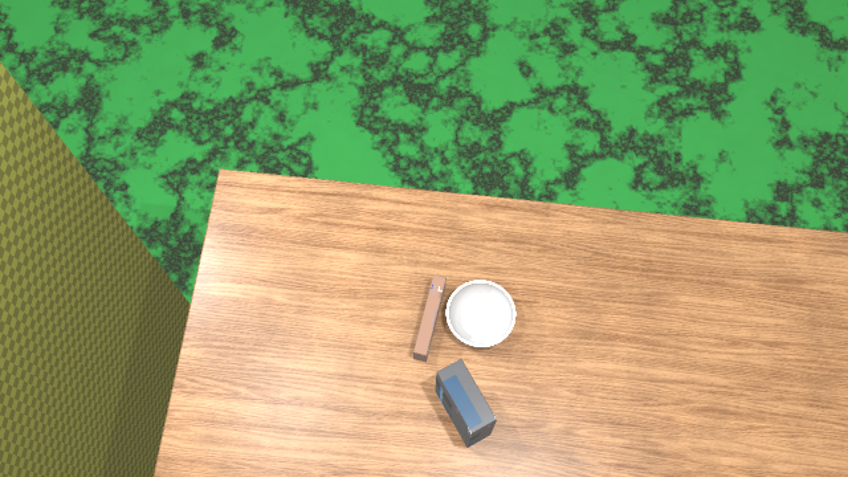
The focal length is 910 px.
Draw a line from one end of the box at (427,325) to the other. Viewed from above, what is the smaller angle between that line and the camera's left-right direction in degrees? 76
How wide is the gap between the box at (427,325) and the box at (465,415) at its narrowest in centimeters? 3.6
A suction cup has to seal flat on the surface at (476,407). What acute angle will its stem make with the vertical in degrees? 0
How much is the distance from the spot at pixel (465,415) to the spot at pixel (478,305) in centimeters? 18.5
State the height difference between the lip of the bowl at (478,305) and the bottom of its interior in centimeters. 2.7
